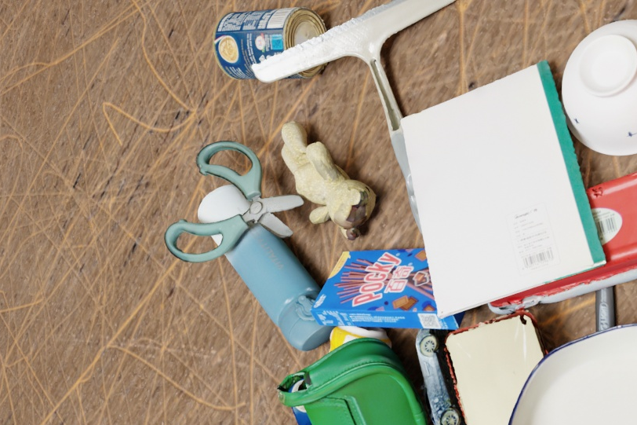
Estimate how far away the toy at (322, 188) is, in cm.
77.2
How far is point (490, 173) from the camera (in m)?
0.63
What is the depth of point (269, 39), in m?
0.77
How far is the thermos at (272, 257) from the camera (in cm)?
79.5
